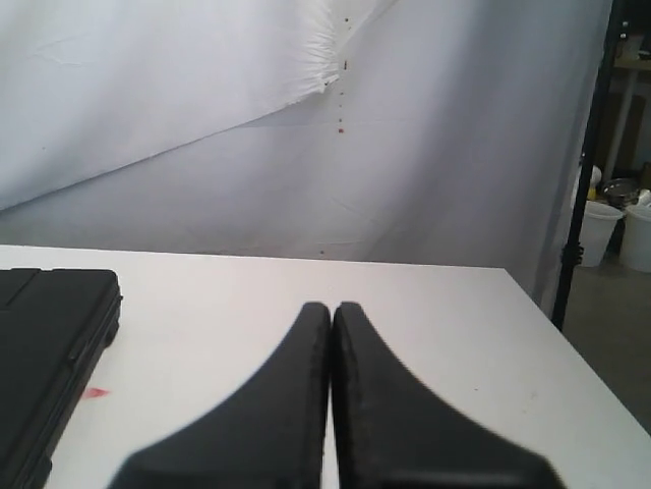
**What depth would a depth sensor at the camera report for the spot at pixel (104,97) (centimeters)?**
roughly 92.4 centimetres

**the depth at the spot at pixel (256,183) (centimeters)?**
roughly 101.7 centimetres

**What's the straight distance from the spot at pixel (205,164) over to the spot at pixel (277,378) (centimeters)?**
roughly 95.1 centimetres

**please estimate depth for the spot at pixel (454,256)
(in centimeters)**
roughly 111.1 centimetres

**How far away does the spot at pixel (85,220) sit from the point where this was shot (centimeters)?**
roughly 101.8 centimetres

